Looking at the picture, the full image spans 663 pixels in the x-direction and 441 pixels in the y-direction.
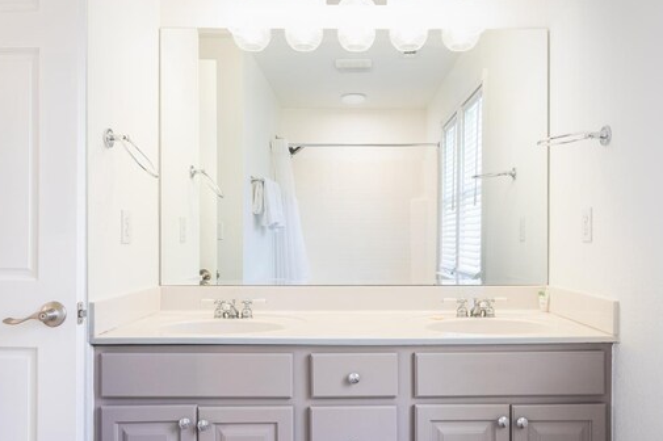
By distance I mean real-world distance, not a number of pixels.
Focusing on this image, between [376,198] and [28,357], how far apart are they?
4.25 ft

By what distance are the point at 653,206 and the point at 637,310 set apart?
30 centimetres

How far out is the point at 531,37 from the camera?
1.99 m

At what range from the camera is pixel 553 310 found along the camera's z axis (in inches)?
72.3

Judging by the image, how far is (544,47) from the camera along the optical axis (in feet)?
6.51

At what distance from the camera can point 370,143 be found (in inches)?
79.2

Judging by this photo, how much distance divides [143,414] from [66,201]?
2.17 feet

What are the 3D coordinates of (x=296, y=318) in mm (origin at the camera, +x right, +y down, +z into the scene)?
(-134, 377, 1844)

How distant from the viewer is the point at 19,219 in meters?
1.41

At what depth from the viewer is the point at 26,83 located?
1.43 m

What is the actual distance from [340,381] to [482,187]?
1008 mm

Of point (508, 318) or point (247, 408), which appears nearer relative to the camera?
point (247, 408)

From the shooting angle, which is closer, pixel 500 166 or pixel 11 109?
pixel 11 109

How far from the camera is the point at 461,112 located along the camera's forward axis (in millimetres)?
1975

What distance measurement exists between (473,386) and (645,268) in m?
0.59

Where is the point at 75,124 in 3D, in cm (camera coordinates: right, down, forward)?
(-72, -27, 142)

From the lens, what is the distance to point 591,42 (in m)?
1.62

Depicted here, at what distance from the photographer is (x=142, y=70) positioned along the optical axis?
6.25 feet

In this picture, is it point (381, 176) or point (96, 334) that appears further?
point (381, 176)

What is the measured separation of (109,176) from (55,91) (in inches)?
11.6

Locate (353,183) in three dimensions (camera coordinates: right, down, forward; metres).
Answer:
(0.10, -0.15, 2.01)
